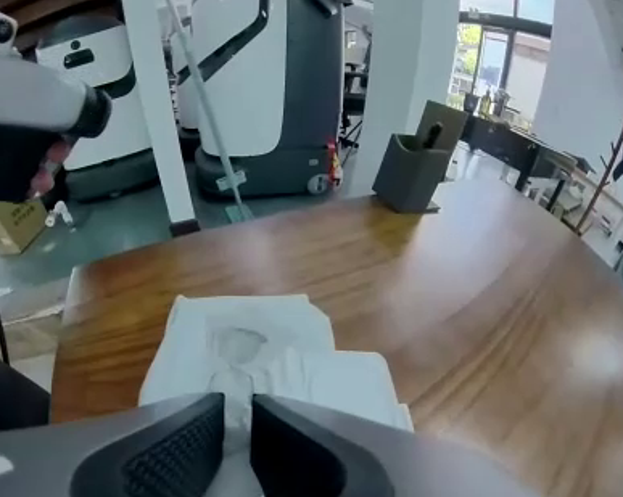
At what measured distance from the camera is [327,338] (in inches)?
7.51

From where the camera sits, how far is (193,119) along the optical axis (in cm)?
149.3

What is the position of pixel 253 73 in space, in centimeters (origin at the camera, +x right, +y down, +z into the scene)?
(-19.3, -73.4, 89.4)

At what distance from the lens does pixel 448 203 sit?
449 mm

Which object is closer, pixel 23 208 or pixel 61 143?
pixel 61 143

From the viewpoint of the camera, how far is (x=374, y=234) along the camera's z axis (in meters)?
0.331

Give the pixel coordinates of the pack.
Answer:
(250,335)

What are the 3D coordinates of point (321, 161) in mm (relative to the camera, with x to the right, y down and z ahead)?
(59, -430, 1221)

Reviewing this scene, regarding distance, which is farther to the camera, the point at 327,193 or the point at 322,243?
the point at 327,193

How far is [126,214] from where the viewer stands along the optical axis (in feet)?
3.332

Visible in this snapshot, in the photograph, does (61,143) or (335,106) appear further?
(335,106)

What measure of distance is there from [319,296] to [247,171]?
101.9cm

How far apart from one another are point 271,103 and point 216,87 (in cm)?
24.1

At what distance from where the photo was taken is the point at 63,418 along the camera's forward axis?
0.297 ft

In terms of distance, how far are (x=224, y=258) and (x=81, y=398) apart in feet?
0.644

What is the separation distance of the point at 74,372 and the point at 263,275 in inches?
7.90

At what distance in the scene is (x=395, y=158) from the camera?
0.374 metres

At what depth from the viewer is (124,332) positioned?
163 millimetres
